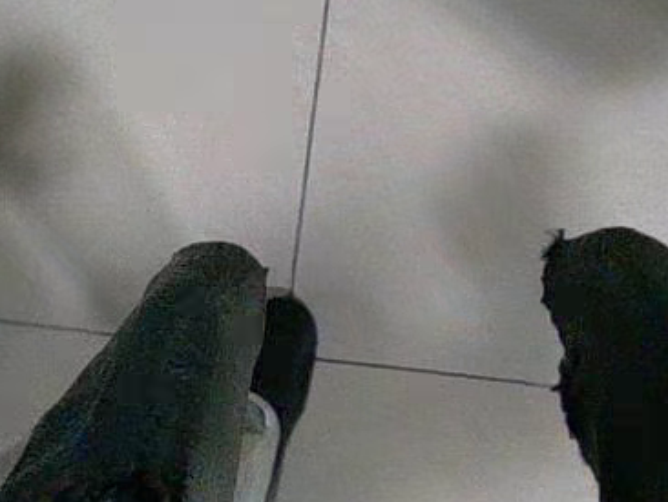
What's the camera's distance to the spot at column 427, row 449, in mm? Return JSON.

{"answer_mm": 653}

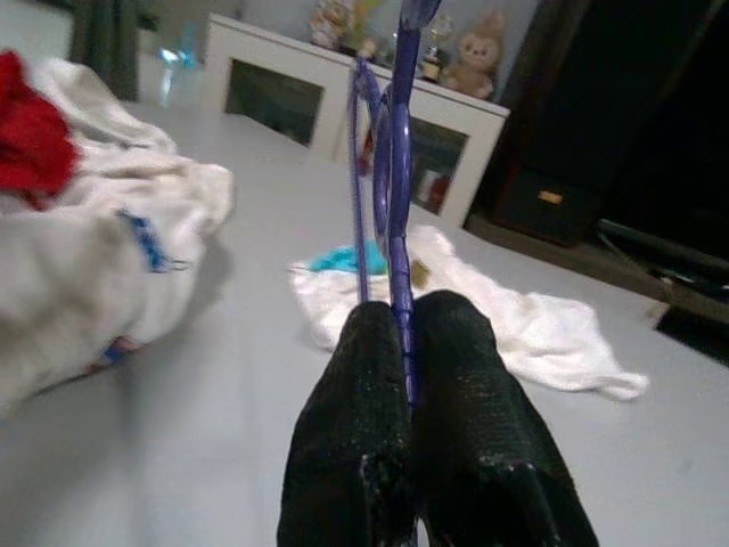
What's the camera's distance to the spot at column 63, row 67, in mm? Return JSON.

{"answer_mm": 503}

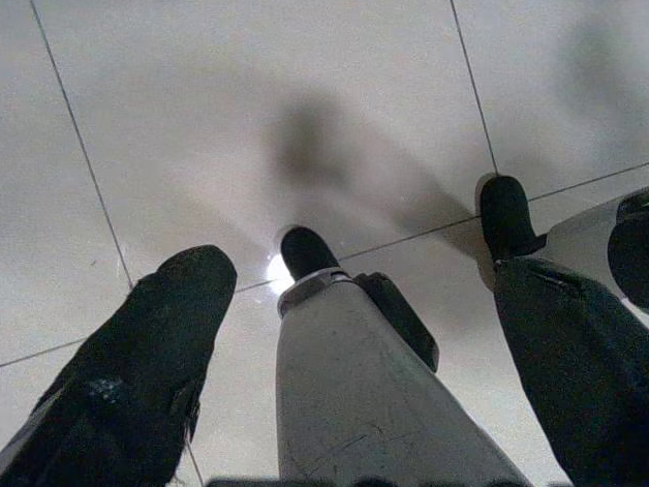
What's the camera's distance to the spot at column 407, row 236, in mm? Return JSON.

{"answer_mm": 622}

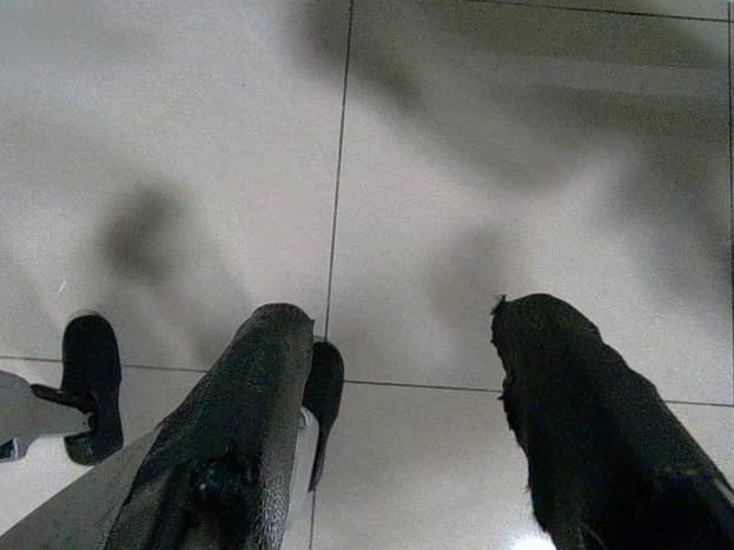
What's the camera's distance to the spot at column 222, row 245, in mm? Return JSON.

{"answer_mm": 650}

